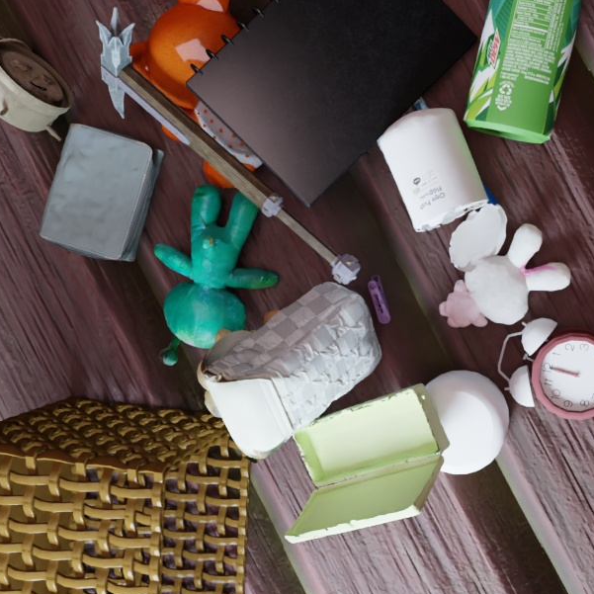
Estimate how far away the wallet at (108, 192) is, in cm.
94.8
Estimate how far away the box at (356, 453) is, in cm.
86.4
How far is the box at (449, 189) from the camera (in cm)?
85.4
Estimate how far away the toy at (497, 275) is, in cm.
87.5
